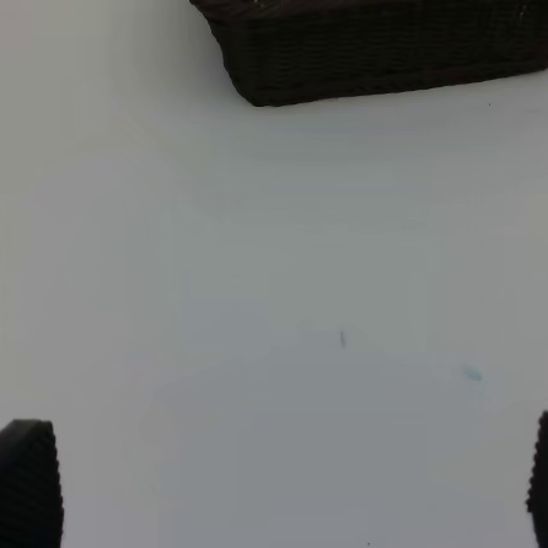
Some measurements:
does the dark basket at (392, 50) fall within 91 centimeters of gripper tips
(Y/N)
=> Y
